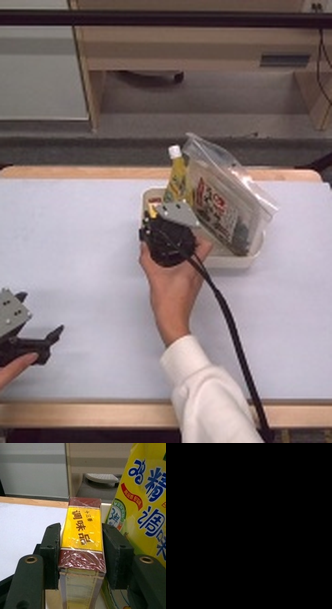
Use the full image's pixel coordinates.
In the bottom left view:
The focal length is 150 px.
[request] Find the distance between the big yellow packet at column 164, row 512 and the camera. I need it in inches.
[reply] roughly 4.0 in
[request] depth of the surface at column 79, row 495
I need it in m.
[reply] roughly 1.649 m
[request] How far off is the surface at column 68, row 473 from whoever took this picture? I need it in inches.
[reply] roughly 52.1 in
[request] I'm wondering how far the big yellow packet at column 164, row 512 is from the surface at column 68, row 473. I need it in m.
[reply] roughly 1.317 m
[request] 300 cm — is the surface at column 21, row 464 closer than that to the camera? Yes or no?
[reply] yes
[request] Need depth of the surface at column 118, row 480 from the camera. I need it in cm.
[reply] roughly 174.2 cm
